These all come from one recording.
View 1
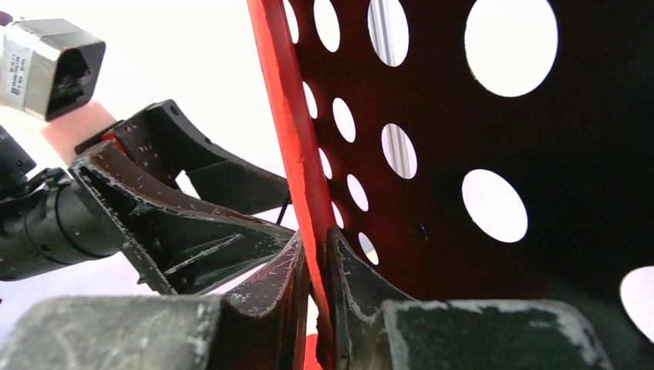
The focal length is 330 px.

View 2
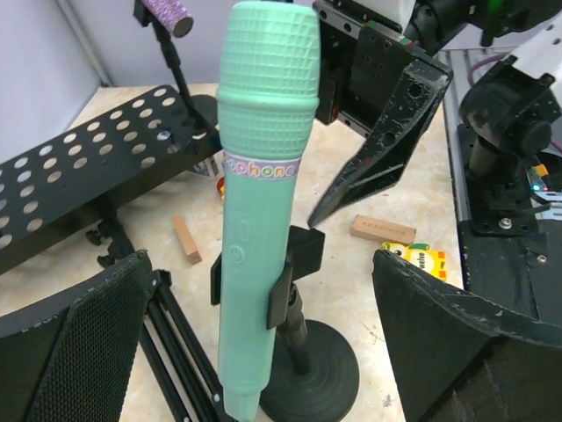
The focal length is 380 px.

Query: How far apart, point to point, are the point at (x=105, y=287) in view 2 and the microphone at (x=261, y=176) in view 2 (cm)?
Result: 8.3 centimeters
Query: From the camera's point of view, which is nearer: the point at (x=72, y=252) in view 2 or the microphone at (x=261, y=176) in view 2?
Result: The microphone at (x=261, y=176) in view 2
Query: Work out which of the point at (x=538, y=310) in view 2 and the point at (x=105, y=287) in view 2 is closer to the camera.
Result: The point at (x=105, y=287) in view 2
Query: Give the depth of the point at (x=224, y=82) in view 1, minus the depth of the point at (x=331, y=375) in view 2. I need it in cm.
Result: 24.6 centimeters
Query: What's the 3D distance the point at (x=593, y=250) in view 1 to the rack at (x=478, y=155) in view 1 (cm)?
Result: 3.6 centimeters
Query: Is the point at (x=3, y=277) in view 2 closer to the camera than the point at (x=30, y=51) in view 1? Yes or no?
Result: No
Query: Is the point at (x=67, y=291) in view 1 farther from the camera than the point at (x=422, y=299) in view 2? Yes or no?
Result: Yes
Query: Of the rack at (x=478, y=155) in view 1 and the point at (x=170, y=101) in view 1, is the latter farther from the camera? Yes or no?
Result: Yes
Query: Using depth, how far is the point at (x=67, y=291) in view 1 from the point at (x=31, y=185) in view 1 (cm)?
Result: 55.3 centimeters
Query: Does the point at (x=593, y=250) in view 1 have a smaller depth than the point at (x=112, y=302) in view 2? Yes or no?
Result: Yes
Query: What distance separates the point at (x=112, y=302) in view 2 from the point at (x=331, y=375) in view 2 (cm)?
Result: 32.0 centimeters
